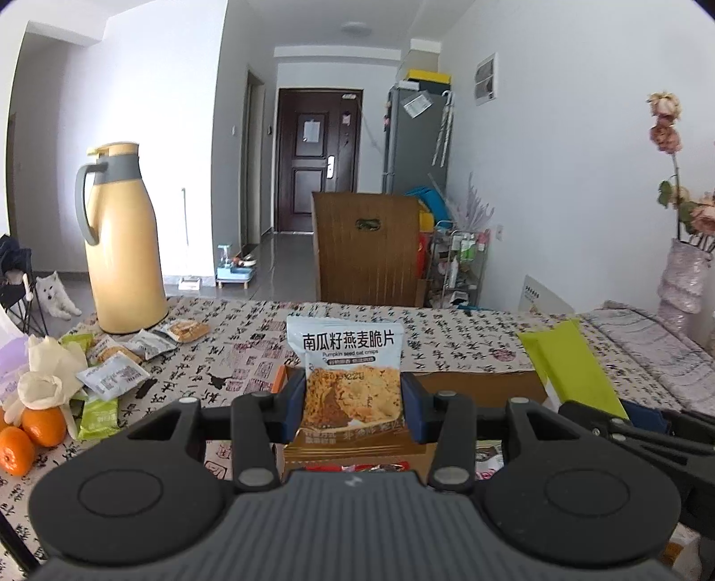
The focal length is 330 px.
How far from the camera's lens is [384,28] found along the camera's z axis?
2815mm

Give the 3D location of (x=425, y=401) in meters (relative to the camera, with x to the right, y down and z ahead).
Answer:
(0.023, 0.034, 0.106)

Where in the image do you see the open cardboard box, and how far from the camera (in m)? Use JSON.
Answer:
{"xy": [483, 386], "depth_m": 0.333}

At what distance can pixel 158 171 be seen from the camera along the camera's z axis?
2264 mm

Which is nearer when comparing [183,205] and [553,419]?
[553,419]

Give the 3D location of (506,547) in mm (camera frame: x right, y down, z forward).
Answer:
(24, 40, 38)

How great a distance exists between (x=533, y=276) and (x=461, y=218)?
44.79 inches

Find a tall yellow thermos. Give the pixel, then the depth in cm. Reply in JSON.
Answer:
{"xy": [122, 241], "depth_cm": 42.4}

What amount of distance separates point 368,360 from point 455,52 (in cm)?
331.7

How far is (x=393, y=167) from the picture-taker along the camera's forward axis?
283.2cm

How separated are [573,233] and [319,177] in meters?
3.872

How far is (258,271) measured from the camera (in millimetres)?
3080

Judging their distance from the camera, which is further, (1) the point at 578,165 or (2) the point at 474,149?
(2) the point at 474,149

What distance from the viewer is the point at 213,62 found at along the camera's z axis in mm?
1975

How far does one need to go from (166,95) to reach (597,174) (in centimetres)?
292.0

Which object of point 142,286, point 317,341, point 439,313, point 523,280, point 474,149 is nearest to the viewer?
point 317,341

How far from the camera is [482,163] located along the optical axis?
6.690 feet

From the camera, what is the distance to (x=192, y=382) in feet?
1.240

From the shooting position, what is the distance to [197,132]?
7.178ft
